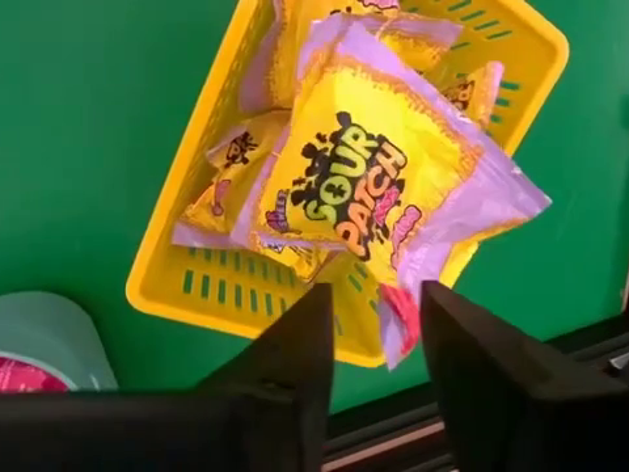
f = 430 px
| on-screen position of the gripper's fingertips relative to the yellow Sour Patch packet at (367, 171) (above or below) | below |
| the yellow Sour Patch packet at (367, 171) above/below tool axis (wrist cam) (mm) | up: 32 |
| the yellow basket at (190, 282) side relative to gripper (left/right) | left |
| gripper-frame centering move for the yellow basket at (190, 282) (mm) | left: 66 and down: 20 |
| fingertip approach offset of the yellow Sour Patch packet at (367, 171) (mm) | 16 |
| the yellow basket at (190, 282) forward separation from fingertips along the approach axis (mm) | 52 |
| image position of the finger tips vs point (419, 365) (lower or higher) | higher |
